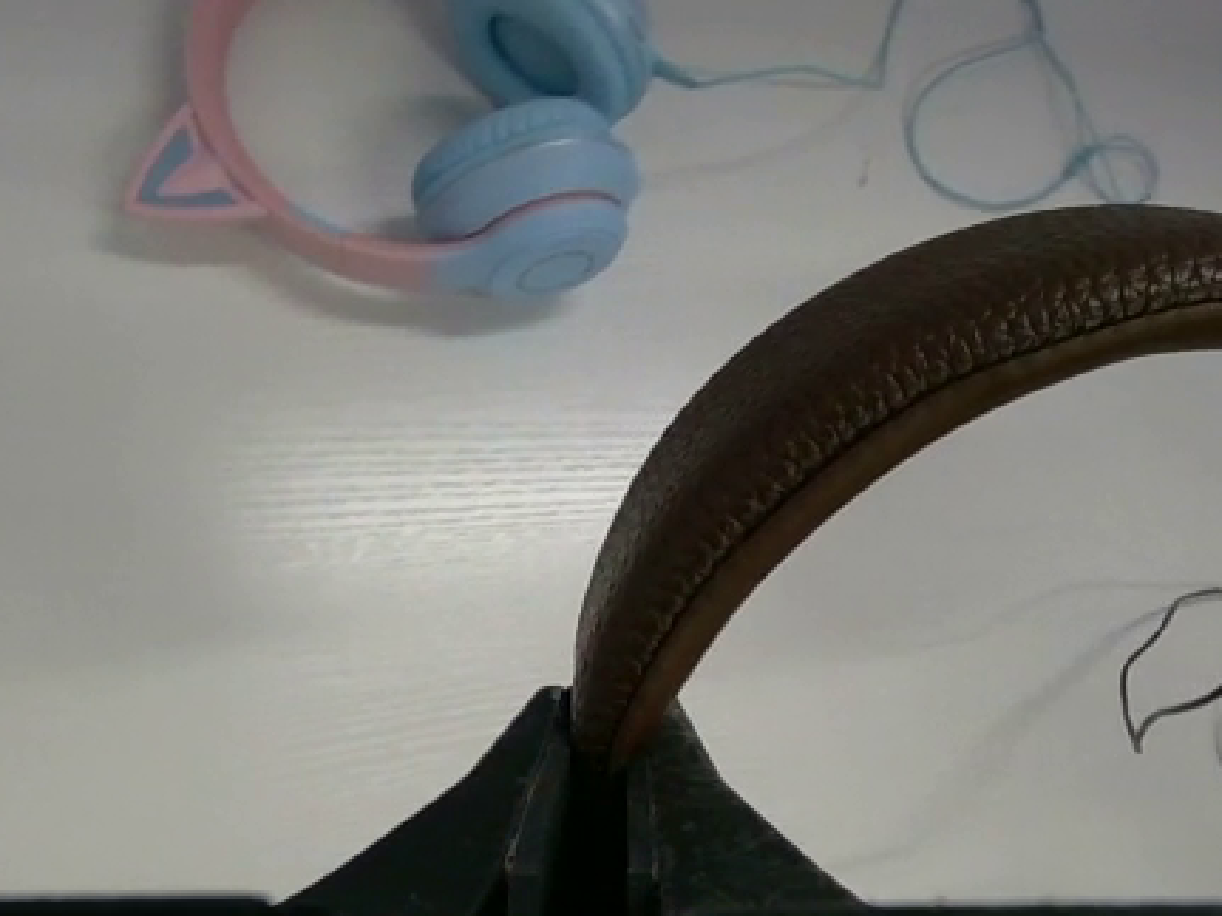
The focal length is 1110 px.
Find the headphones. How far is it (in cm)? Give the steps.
Position in the image: (523, 197)
Opposite edges: (188, 23), (631, 156)
Apparent size = √((631 − 188)² + (156 − 23)²) = 463 px
Actual size ≈ 17.5 cm
Distance = focal length × actual size / apparent size = 1110 × 17.5 / 463 = 42.0 cm
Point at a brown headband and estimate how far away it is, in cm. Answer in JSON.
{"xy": [985, 316], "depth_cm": 10.8}
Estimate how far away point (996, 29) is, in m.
0.633
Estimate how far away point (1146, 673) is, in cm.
59.6
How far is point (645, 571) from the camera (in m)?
0.116
